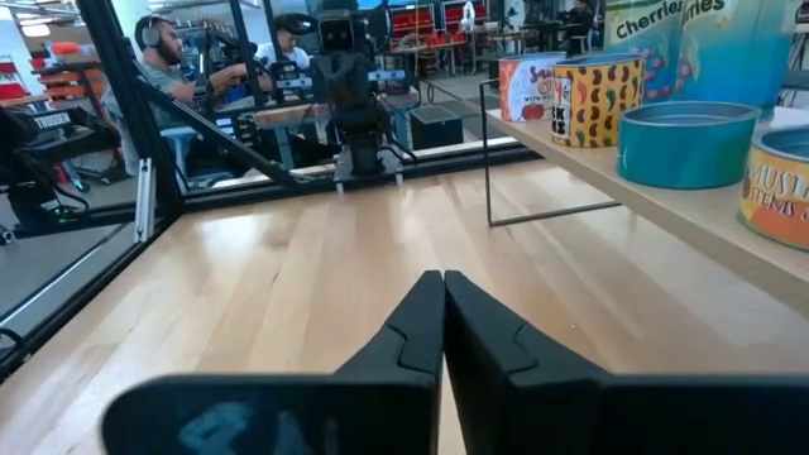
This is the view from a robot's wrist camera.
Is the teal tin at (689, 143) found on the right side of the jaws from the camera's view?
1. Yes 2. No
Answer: 1
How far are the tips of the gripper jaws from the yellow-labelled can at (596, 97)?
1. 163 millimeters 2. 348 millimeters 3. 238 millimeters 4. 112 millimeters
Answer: 3
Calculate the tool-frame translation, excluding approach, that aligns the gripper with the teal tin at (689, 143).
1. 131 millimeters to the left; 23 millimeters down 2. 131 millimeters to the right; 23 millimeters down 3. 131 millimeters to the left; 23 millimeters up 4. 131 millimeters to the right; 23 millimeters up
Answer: 4
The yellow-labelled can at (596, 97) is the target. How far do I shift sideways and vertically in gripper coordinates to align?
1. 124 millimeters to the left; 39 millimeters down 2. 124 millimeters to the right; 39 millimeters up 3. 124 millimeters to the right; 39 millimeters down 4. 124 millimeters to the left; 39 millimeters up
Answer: 2
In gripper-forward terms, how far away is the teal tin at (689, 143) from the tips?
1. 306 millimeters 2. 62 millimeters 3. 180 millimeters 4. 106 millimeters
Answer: 4
